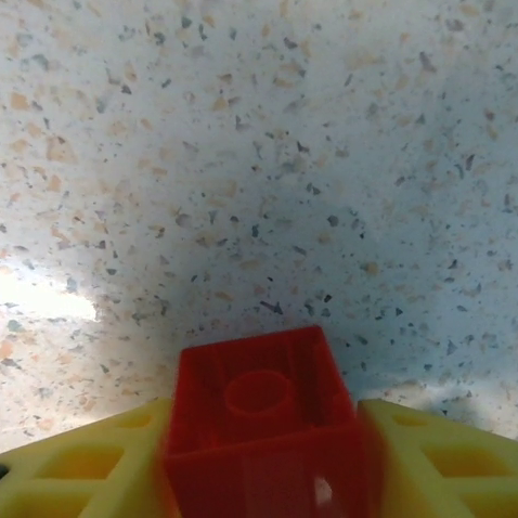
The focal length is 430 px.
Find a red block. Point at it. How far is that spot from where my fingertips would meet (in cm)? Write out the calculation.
Where the fingertips would meet: pixel (270, 419), depth ≈ 9.3 cm
Red block: pixel (263, 441), depth ≈ 6.6 cm
Ahead = object depth - fingertip depth = 6.6 - 9.3 = -2.7 cm
Right of the fingertips ≈ -0.1 cm
Down from the fingertips ≈ -0.7 cm
Total distance = sqrt(ahead^2 + right^2 + down^2) = sqrt((-2.7)^2 + (-0.1)^2 + (-0.7)^2) = 2.8 cm
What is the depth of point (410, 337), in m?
0.099
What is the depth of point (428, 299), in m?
0.095
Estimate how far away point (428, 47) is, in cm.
7.6
